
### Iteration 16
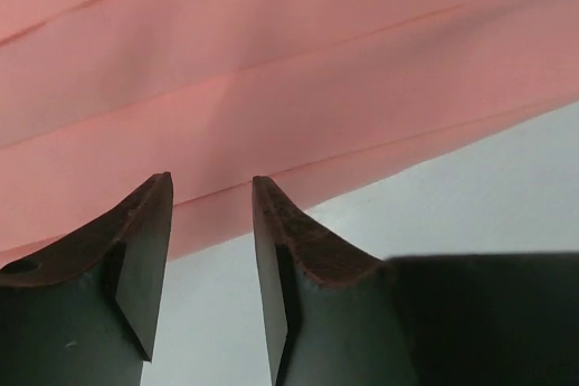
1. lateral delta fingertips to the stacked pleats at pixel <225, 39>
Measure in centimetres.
0.5 cm right

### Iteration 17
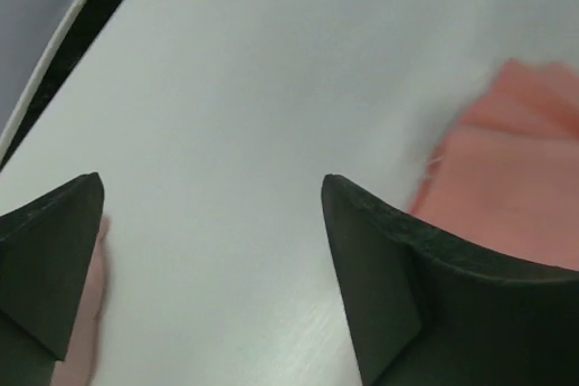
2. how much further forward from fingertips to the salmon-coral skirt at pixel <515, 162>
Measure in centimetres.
12.3 cm
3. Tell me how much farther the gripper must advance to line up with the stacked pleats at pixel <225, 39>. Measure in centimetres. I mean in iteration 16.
6.6 cm
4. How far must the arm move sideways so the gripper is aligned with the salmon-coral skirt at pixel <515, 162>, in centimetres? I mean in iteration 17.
24.2 cm right
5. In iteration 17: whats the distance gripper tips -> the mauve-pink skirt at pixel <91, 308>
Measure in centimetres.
37.8 cm
